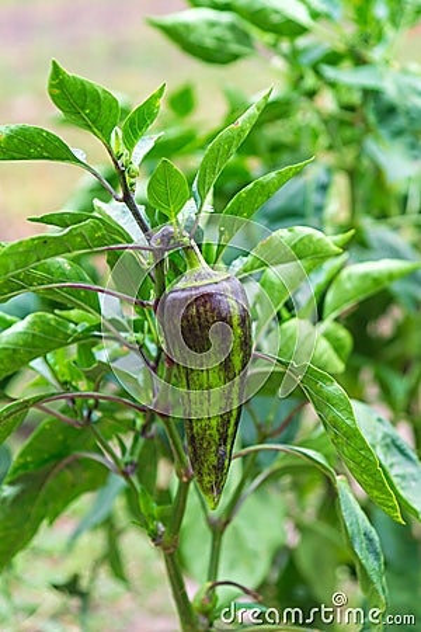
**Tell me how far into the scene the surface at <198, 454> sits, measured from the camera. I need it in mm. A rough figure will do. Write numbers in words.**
six hundred seventy millimetres

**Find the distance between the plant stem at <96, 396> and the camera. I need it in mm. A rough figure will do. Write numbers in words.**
seven hundred forty-nine millimetres

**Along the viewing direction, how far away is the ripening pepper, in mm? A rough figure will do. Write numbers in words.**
six hundred fifty-four millimetres

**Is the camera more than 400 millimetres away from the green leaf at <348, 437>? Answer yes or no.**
yes

